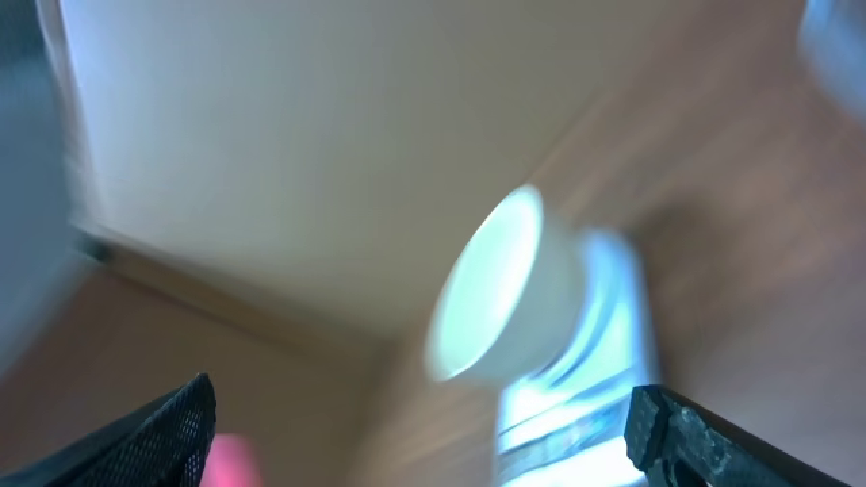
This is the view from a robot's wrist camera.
the white bowl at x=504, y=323 left/right of gripper:
right
the white bowl forward offset from the jaw tips along the gripper's pointing direction (centimeters):
17.2
in-plane offset from the gripper's centerline to the white scale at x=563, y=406 (centimeters; use signs: + is right and up):
(10.0, -17.8)
the white scale forward distance from tips along the gripper's pointing direction (centimeters):
17.7
